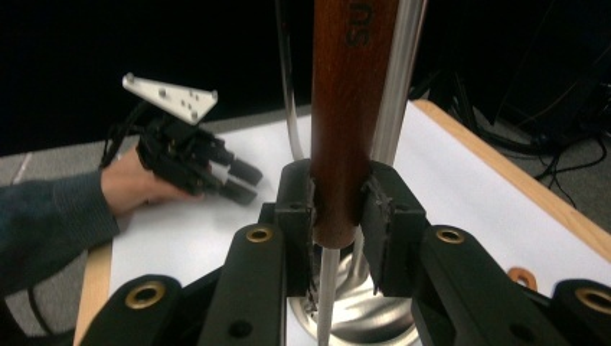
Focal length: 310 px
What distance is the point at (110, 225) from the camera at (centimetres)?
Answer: 35.6
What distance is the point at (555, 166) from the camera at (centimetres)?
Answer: 138.8
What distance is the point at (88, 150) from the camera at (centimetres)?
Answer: 137.3
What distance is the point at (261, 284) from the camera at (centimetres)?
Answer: 5.7
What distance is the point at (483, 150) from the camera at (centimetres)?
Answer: 48.9
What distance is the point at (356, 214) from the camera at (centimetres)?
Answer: 9.8
